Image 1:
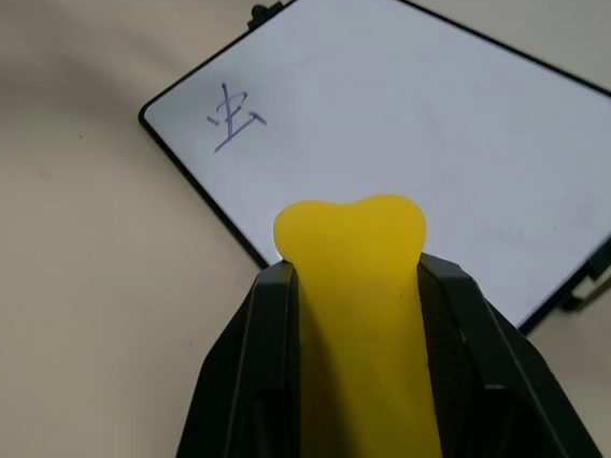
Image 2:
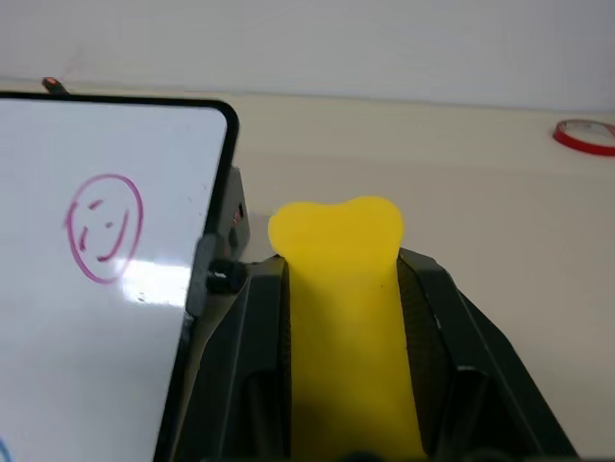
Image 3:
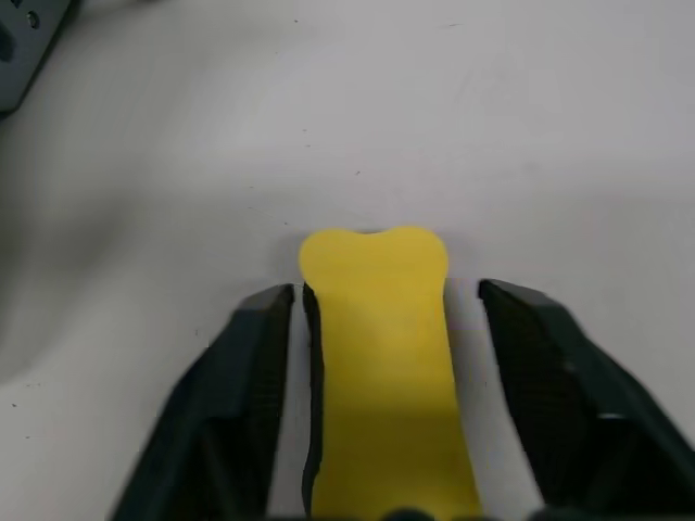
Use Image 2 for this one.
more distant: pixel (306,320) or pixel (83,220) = pixel (83,220)
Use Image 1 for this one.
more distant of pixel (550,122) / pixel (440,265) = pixel (550,122)
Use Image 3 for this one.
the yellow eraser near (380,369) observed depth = 91 mm
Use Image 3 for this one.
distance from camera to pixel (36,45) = 145 mm
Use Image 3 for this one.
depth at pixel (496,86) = 155 mm
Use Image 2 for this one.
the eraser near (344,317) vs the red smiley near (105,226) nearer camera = the eraser
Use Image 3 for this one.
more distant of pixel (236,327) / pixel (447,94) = pixel (447,94)
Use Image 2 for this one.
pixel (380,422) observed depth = 80 mm
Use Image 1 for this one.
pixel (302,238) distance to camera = 97 mm
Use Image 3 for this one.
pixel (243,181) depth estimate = 132 mm
